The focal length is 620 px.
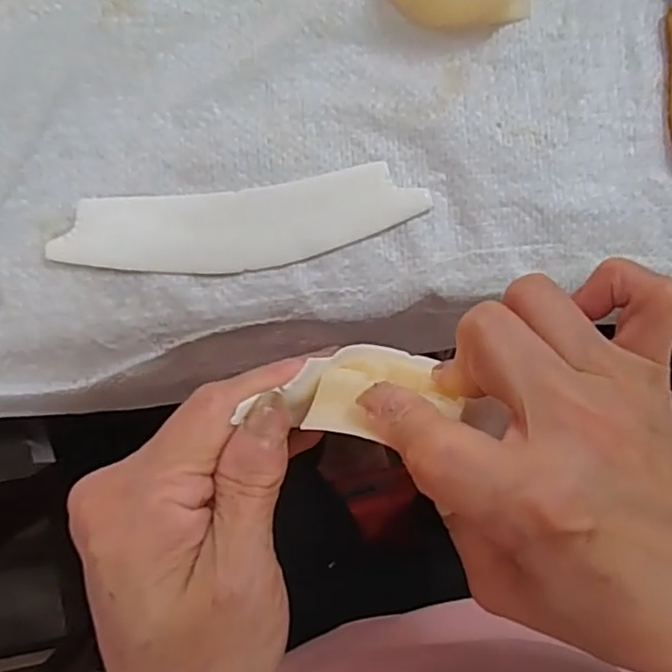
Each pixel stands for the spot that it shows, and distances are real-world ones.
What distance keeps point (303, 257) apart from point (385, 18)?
11.1cm

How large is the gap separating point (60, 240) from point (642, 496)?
0.237 meters

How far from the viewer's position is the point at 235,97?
27.5 centimetres

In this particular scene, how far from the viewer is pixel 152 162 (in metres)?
0.271

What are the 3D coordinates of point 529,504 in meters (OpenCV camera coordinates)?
(0.048, 0.042, 0.149)

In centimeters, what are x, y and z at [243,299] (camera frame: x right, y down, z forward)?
(-3.9, -1.5, 26.9)

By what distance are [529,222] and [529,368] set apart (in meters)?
0.120

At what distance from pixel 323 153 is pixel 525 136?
8.8cm

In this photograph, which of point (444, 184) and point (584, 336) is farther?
point (444, 184)

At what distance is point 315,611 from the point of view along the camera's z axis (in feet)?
1.168

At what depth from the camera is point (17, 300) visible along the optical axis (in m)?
0.266

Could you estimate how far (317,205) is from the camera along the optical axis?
268 millimetres

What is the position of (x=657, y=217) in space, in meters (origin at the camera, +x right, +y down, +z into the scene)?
(0.143, -0.053, 0.270)

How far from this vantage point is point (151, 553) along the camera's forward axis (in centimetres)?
15.6

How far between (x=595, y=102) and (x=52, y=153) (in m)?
0.236

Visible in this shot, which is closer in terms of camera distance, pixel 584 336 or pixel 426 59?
pixel 584 336

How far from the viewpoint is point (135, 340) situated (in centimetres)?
27.1

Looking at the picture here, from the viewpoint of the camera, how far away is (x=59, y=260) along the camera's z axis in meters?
0.266

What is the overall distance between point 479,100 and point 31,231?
199 millimetres

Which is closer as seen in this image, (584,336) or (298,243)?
(584,336)

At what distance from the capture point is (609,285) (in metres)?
0.184
